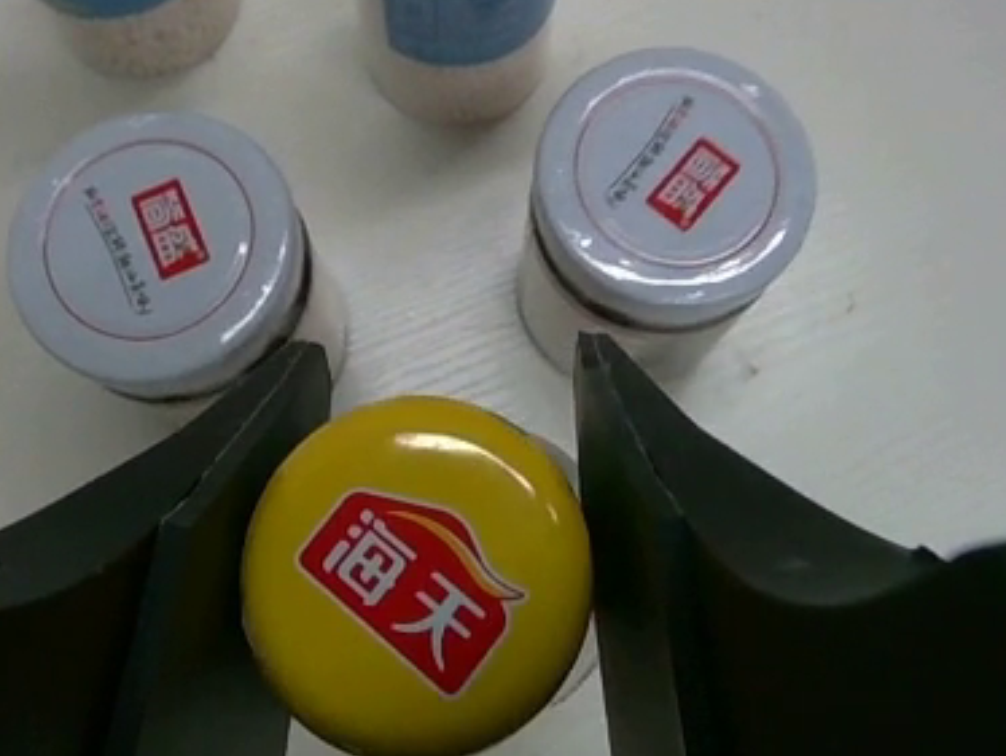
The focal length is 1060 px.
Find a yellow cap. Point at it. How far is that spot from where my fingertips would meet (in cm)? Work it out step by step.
Where the fingertips would meet: pixel (450, 365), depth ≈ 14.9 cm
Yellow cap: pixel (418, 539), depth ≈ 9.3 cm
Ahead = object depth - fingertip depth = 9.3 - 14.9 = -5.6 cm
Right of the fingertips ≈ -0.1 cm
Down from the fingertips ≈ 0.8 cm
Straight-line distance = √(ahead² + right² + down²) = √((-5.6)² + (-0.1)² + 0.8²) = 5.7 cm
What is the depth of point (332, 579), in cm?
9.2
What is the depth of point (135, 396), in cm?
23.1
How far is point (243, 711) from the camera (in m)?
0.09
